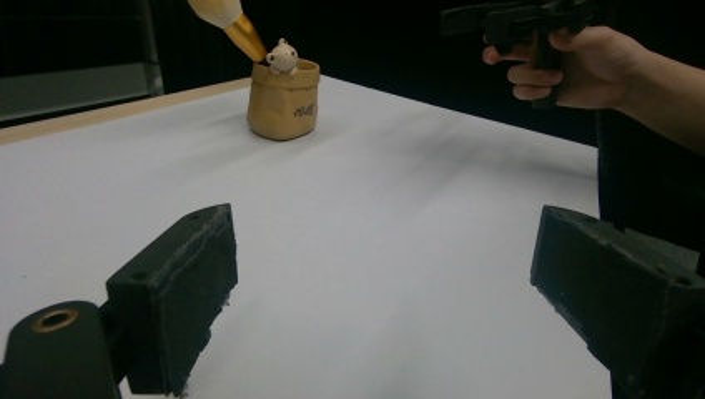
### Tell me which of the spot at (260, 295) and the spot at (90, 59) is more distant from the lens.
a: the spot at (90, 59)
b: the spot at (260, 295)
a

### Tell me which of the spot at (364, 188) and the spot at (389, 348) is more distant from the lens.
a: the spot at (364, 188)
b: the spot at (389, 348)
a

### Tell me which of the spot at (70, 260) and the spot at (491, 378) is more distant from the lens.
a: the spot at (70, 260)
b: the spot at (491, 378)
a

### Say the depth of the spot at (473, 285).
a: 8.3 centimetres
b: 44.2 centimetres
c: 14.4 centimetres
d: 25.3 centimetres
d

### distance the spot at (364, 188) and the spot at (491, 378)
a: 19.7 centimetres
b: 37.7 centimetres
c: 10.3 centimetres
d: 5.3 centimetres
a

